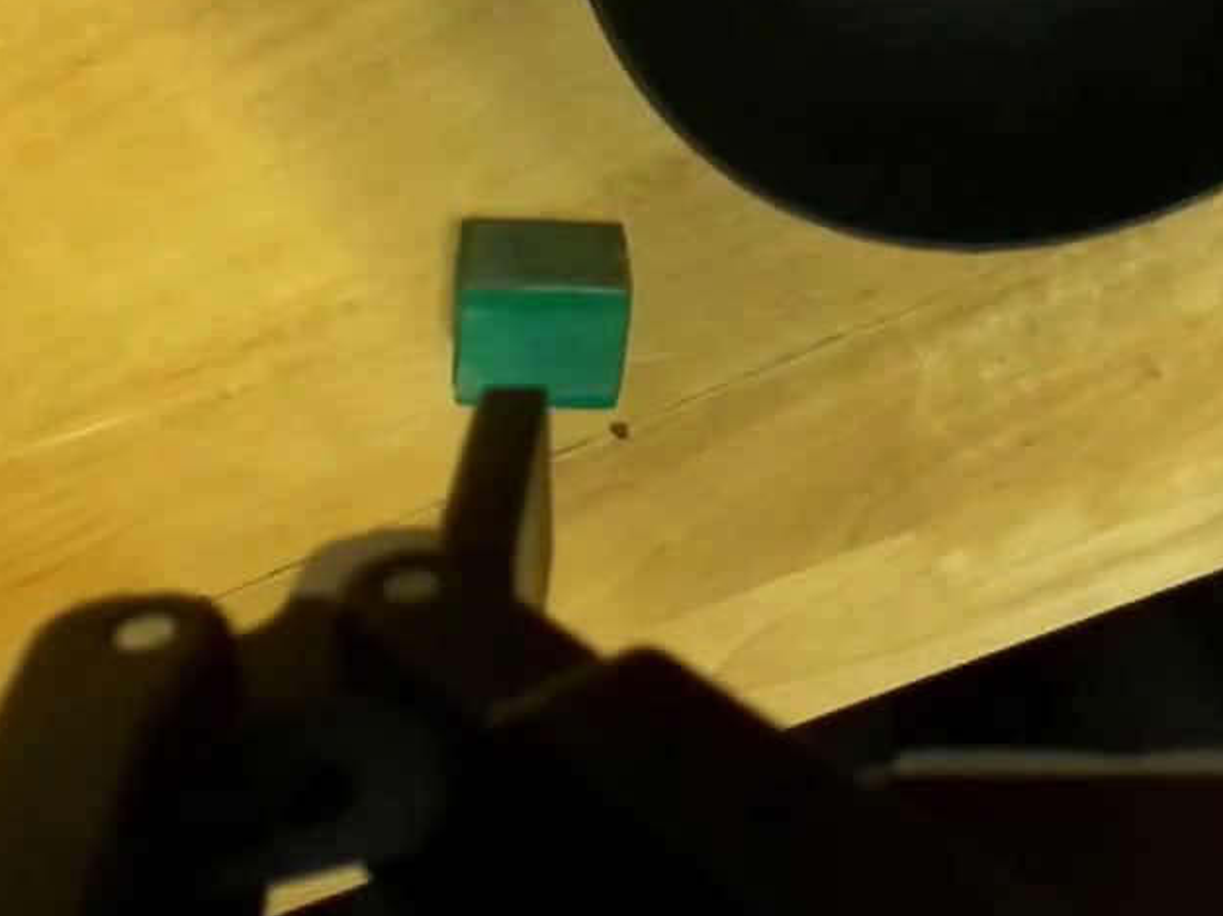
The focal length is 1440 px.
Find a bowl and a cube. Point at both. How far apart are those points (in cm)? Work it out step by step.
Bowl: at (1073, 57), depth ≈ 30.9 cm
Cube: at (541, 312), depth ≈ 33.9 cm
Offset in the image plane ≈ 12.9 cm
Depth offset = 33.9 − 30.9 = 3.0 cm
Distance = √(offset in the image plane² + depth offset²) = √(12.9² + 3.0²) = 13.2 cm
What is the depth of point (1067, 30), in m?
0.31
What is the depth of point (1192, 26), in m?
0.30
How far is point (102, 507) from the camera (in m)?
0.39
